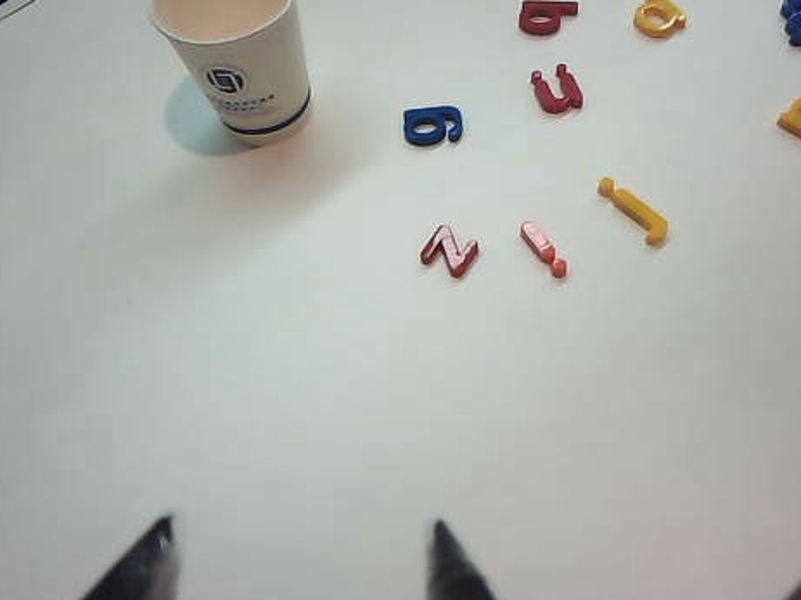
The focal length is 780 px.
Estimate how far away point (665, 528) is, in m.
0.302
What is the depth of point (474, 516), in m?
0.315
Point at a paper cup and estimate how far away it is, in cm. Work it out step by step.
Pixel: (225, 2)
Edge pixels: (194, 76), (294, 7)
Size in pixels = √((294 − 194)² + (76 − 7)²) = 121 px
Real size ≈ 6.2 cm
Distance = focal length × real size / size in pixels = 780 × 6.2 / 121 = 40.0 cm
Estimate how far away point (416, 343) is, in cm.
36.0
